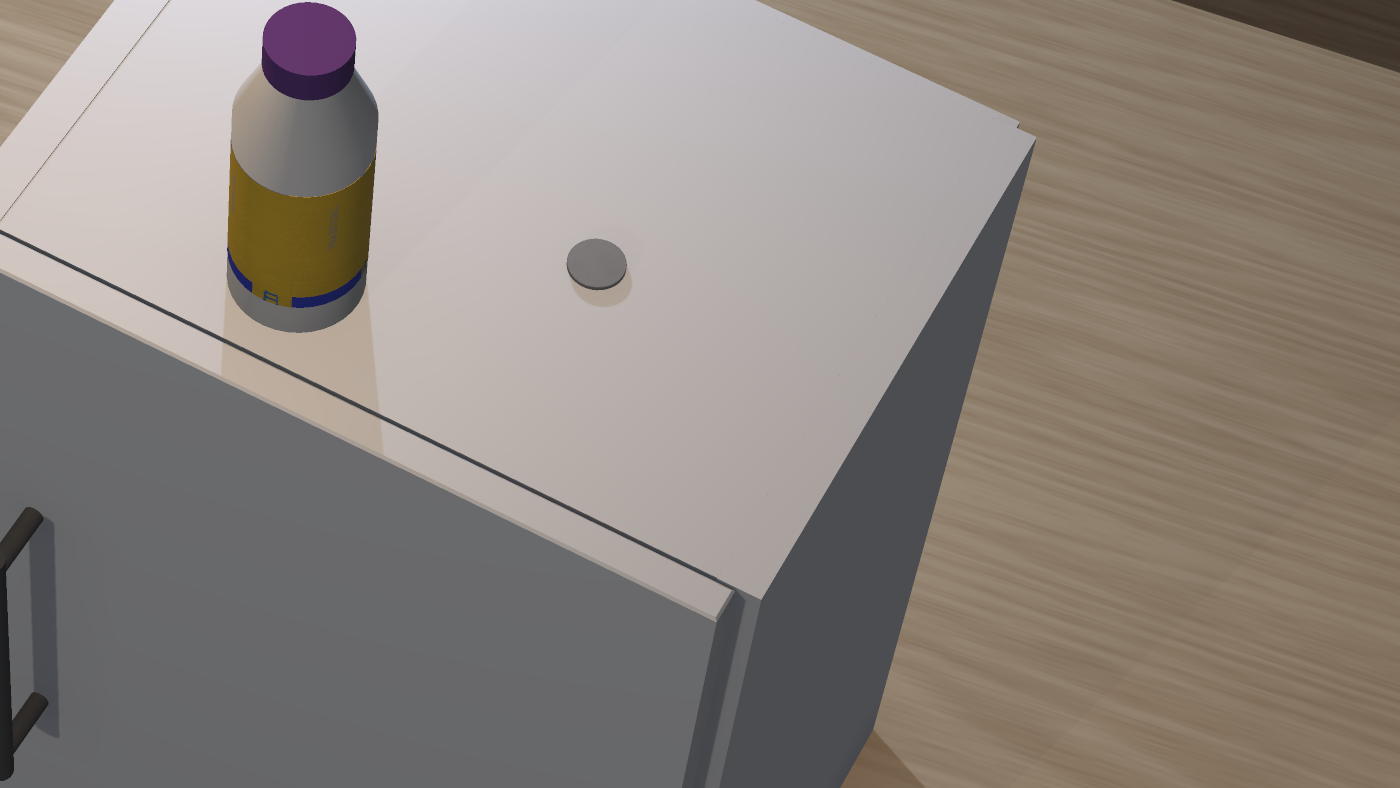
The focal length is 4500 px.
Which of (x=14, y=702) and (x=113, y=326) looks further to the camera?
(x=14, y=702)

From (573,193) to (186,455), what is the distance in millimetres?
164

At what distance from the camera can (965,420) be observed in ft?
6.79

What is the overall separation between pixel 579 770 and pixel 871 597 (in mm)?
197

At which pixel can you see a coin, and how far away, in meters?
(596, 264), 1.563 meters

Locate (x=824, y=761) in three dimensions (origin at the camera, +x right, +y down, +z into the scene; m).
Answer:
(0.051, 0.152, 1.858)

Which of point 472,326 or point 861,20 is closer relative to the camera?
point 472,326

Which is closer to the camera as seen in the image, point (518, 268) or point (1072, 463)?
point (518, 268)

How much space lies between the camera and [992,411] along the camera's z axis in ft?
6.80

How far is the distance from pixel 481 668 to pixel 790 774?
22.4 cm

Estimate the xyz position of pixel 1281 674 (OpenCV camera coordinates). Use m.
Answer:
(0.260, 0.125, 2.009)

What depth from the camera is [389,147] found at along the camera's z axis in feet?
5.20

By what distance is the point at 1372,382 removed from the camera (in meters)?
2.10

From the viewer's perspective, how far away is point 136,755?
1766 mm

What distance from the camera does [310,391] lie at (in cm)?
152.4

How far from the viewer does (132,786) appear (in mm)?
1788

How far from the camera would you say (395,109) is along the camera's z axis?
159.5 cm

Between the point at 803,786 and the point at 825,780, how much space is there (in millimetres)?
62
